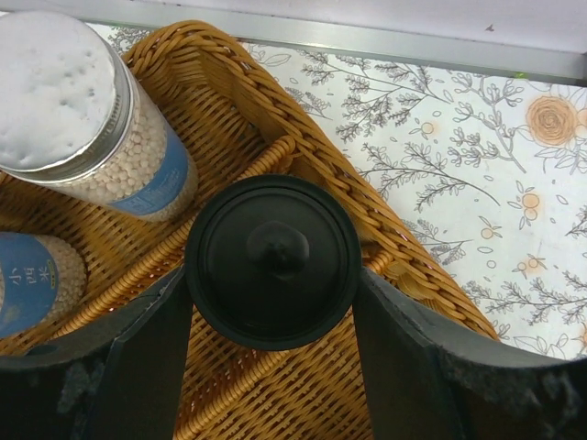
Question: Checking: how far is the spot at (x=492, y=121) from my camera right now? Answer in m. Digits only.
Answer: 0.309

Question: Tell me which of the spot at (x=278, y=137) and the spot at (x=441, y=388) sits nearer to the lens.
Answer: spot at (x=441, y=388)

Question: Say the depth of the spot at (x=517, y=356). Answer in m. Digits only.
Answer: 0.064

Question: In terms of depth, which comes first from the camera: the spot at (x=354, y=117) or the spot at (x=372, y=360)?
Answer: spot at (x=372, y=360)

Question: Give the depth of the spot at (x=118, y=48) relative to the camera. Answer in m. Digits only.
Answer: 0.296

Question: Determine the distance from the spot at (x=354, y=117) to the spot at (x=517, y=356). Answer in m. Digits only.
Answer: 0.259

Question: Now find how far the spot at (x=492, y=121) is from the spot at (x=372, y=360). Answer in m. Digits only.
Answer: 0.266

